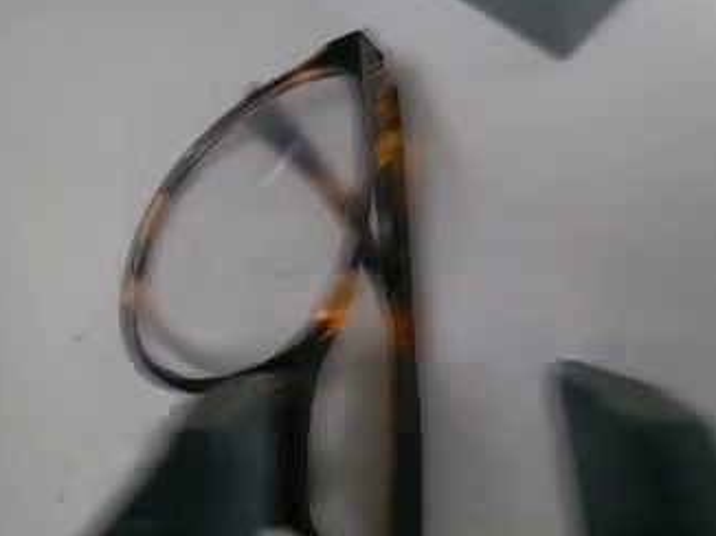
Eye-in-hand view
depth from camera for pixel [398, 473]
Roughly is fine. Answer: Pixel [398, 473] has a depth from the camera of 11cm.
Can you tell how far pixel [341, 286] is from the camera? Roughly is fine. Answer: The camera is separated from pixel [341, 286] by 12cm.
Say the depth of pixel [613, 231]. Roughly is fine. Answer: From where the picture was taken, pixel [613, 231] is about 12cm away.
i need the depth for pixel [392, 394]
Roughly is fine. Answer: The depth of pixel [392, 394] is 12cm.
Please estimate how far pixel [49, 293] lies from pixel [341, 286]. Roughly is fine. Answer: Going straight from pixel [49, 293] to pixel [341, 286] covers 5cm.
